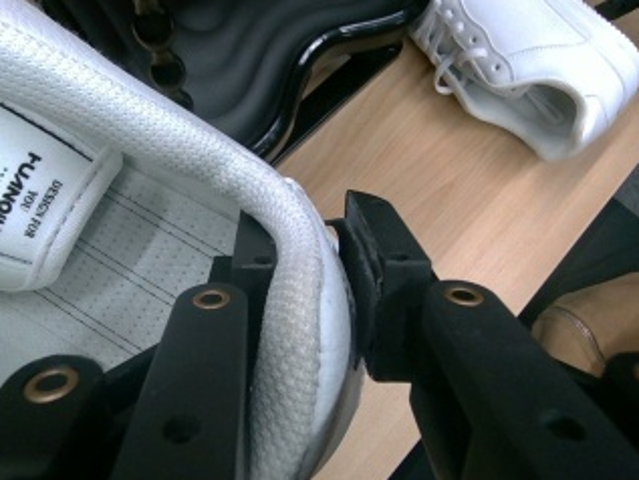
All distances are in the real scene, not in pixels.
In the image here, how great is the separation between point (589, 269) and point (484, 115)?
0.776 ft

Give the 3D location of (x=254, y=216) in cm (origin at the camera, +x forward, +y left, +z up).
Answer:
(10.3, 1.5, 0.5)

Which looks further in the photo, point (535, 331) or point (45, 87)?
point (535, 331)

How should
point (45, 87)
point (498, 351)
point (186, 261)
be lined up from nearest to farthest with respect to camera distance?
point (498, 351) → point (45, 87) → point (186, 261)

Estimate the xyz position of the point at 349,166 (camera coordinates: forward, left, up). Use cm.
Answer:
(41.8, -2.8, 6.9)

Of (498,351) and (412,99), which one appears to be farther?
(412,99)

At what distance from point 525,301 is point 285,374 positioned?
385 millimetres

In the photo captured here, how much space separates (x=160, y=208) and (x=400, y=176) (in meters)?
0.29

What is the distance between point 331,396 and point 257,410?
13 mm

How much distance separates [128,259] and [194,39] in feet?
0.63

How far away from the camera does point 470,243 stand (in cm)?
41.6

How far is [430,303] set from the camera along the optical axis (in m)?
0.08

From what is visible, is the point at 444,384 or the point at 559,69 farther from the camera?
the point at 559,69

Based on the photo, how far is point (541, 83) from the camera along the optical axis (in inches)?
15.68

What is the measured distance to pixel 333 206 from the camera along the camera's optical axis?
40.6cm

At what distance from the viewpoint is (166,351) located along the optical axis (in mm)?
64

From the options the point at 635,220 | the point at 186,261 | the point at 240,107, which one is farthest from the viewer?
the point at 635,220

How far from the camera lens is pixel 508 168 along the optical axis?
1.445ft

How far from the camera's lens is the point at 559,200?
43.9 centimetres

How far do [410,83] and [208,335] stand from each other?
0.43 meters

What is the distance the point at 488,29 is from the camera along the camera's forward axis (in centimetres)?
37.0

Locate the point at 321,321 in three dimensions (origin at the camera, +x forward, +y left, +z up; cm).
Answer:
(8.1, 0.0, -1.5)

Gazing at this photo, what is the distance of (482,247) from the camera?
16.40 inches
